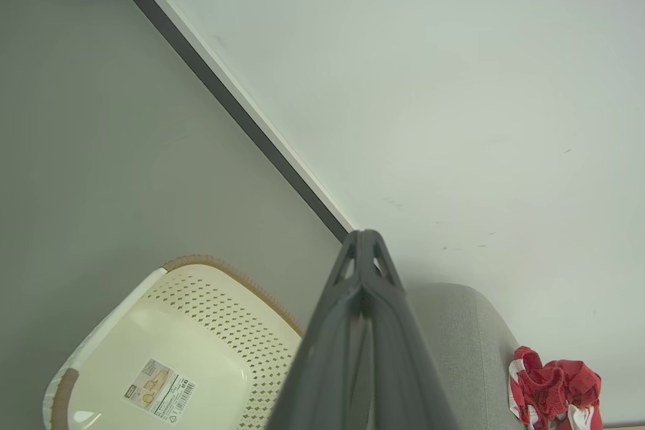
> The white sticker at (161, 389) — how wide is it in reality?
My estimate is 8.2cm.
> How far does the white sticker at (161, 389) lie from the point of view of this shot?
Close to 42.7cm.
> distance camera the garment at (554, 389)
Estimated at 54.1cm.
